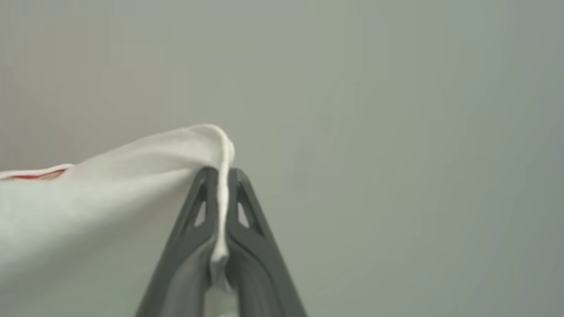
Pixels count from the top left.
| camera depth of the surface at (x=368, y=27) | 30.8 cm |
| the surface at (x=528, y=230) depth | 34.8 cm |
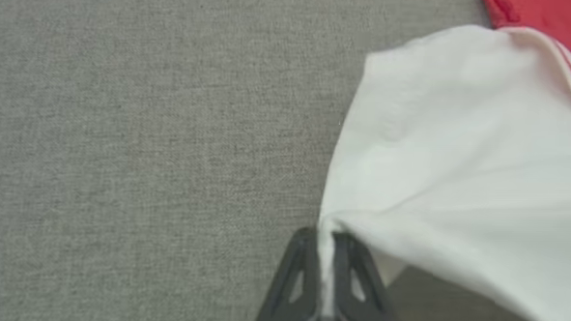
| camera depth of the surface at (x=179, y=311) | 13.8 cm |
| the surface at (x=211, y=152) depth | 16.8 cm |
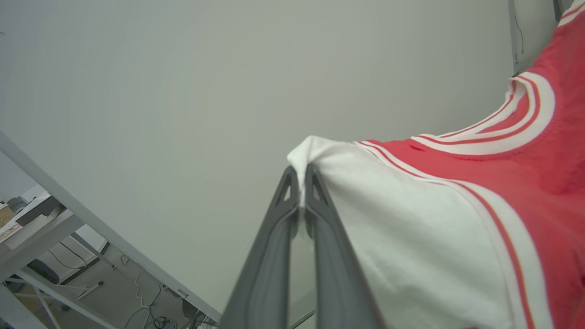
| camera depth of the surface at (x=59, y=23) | 33.6 cm |
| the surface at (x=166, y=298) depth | 127.3 cm |
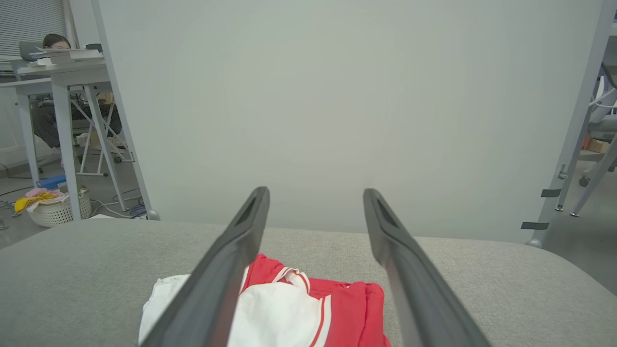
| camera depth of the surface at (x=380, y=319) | 23.4 cm |
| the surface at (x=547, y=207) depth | 56.7 cm |
